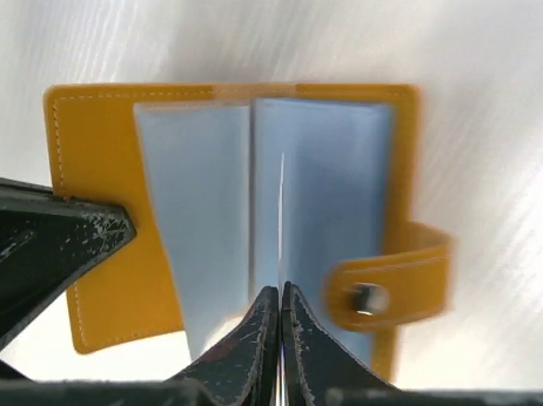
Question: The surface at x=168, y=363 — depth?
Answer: 240 millimeters

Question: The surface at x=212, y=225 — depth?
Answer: 174 millimeters

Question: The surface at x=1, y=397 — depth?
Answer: 33 millimeters

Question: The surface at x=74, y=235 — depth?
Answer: 156 millimeters

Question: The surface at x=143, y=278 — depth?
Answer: 176 millimeters

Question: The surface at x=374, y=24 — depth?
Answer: 171 millimeters

